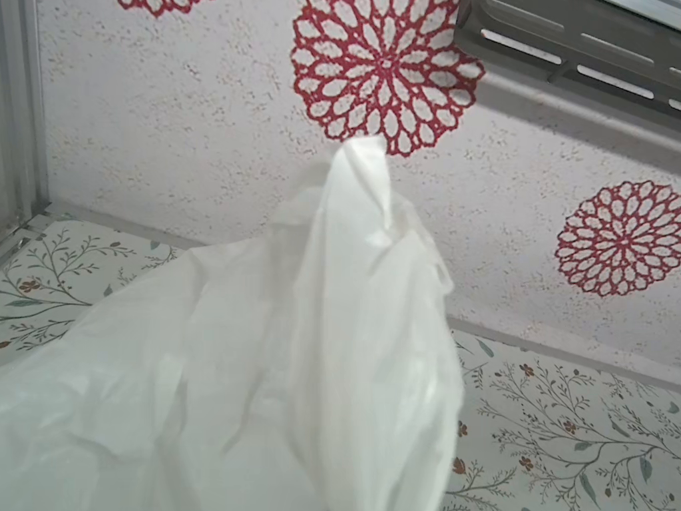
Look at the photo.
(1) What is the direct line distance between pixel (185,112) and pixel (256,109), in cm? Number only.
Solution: 8.3
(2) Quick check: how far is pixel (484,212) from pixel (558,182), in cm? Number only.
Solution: 9.5
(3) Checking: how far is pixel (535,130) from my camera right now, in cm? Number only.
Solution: 48.1
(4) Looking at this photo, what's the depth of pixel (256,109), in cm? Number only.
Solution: 50.9
